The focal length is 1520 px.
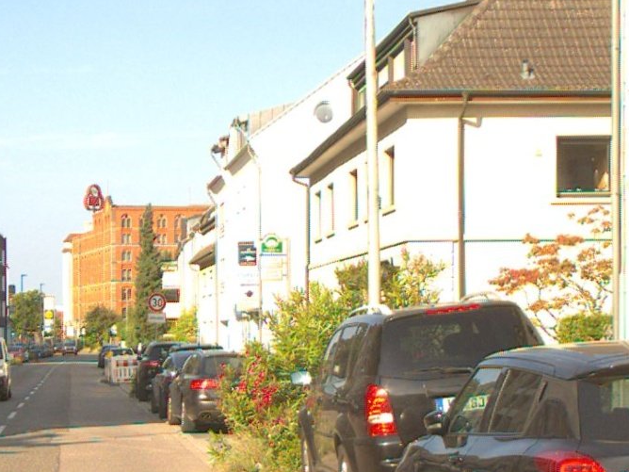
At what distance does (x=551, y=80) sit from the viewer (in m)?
36.5

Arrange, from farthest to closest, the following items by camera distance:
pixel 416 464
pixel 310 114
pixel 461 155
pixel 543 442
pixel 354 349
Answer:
pixel 310 114
pixel 461 155
pixel 354 349
pixel 416 464
pixel 543 442

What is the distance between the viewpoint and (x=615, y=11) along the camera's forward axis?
71.7 feet

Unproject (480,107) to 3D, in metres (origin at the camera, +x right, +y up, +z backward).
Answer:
(3.81, 2.80, -36.34)

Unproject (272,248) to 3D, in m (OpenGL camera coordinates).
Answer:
(-1.52, -0.43, -54.81)

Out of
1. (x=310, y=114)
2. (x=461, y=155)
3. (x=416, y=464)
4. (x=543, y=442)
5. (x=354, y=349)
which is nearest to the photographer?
(x=543, y=442)

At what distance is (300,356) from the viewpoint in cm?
1802

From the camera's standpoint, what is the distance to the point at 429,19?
130 feet

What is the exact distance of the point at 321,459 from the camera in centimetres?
1472

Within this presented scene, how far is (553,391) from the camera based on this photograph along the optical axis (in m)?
7.58

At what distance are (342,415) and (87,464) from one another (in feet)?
23.3

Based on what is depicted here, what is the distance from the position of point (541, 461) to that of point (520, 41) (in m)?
31.4

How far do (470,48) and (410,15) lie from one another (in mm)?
2754

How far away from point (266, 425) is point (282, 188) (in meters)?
44.5

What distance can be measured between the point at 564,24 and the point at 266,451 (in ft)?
74.6

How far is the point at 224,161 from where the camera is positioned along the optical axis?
74117 mm

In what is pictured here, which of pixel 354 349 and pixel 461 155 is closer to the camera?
pixel 354 349

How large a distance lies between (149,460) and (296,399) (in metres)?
2.82

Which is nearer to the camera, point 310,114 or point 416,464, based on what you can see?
point 416,464

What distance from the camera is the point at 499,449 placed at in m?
7.89

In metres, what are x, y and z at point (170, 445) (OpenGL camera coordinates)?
(-2.22, -3.10, -23.53)

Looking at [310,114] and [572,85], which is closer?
[572,85]

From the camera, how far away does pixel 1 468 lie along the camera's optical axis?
18444 mm
